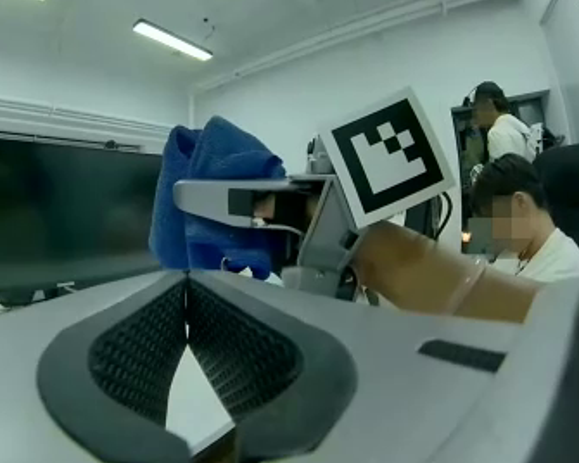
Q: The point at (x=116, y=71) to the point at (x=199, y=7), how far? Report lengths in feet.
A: ~5.3 feet
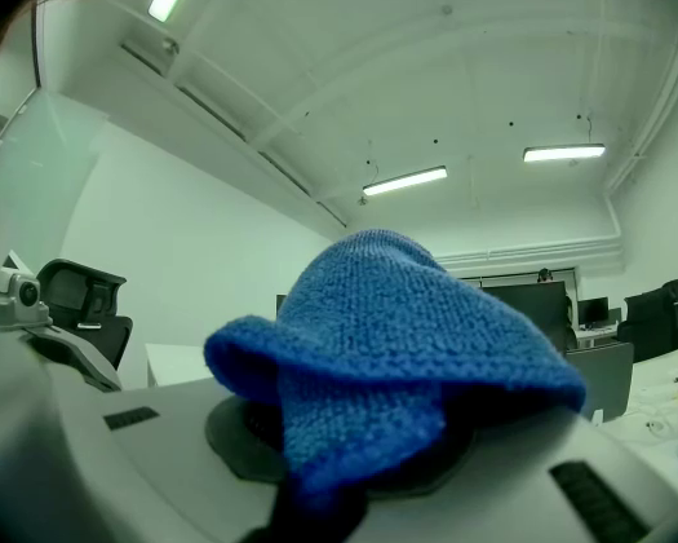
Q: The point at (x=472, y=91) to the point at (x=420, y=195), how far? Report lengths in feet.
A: ~6.7 feet
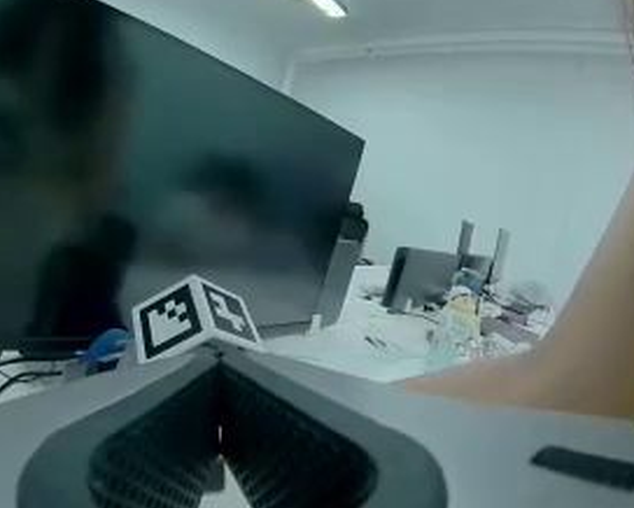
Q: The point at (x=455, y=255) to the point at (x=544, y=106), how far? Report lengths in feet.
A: ~6.9 feet
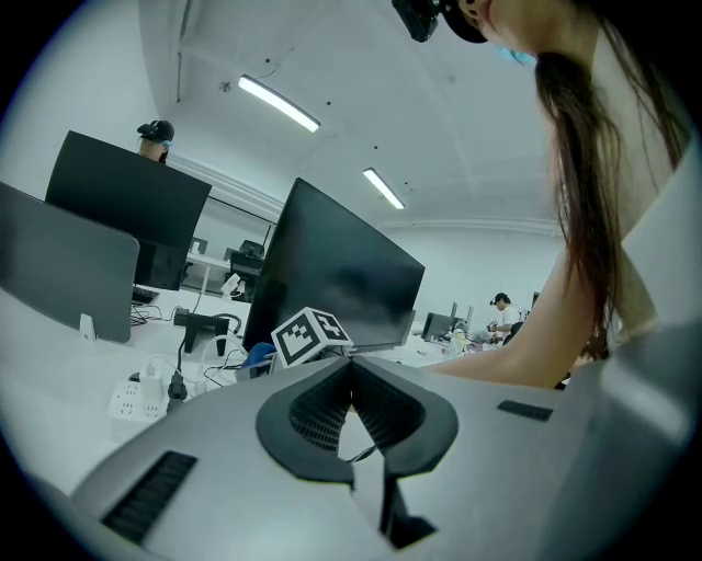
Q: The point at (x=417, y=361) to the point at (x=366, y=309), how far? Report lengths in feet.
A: ~1.9 feet
